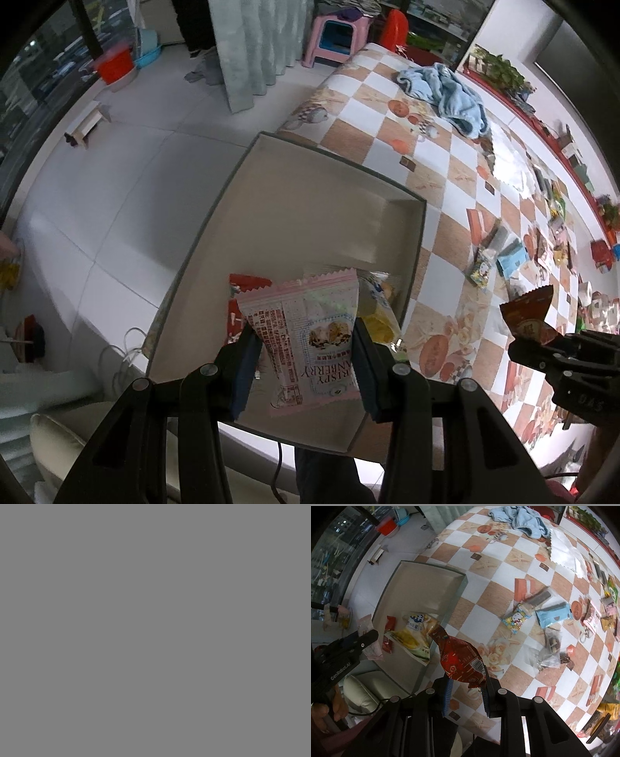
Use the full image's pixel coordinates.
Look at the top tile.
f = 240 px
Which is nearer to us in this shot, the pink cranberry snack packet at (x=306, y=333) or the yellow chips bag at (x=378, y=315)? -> the pink cranberry snack packet
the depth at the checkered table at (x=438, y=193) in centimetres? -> 29.4 cm
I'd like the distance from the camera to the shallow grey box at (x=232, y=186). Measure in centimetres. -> 23.1 cm
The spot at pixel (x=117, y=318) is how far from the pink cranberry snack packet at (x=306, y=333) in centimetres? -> 100.5 cm
